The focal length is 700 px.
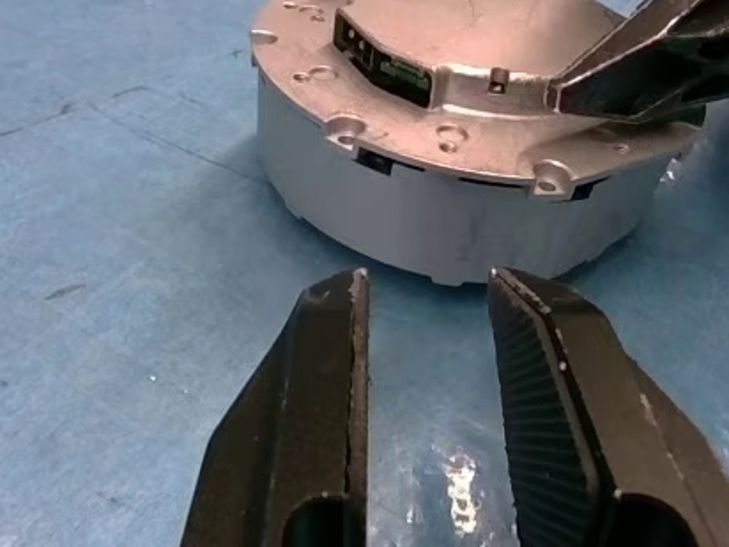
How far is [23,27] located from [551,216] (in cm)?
17.2

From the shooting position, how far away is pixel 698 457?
0.214ft

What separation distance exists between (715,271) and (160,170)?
5.28 inches

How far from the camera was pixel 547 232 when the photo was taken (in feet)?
0.44

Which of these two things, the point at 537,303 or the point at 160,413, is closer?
the point at 537,303

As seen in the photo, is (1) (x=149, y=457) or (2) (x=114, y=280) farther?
(2) (x=114, y=280)

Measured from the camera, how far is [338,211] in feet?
0.46

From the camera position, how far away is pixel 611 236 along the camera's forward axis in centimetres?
14.8

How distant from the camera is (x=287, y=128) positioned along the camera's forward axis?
136 mm

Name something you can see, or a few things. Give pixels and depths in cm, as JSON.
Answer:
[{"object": "motor housing", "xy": [425, 192], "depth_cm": 12.7}]

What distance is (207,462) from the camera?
0.221 feet

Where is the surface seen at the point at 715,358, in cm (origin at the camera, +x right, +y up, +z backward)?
(7.2, -1.7, -14.3)

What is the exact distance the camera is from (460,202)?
126 mm

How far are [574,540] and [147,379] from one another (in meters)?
0.08

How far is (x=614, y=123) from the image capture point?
135mm

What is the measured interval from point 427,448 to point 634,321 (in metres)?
0.06

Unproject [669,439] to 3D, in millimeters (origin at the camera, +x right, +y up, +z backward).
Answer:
(29, -16, -66)
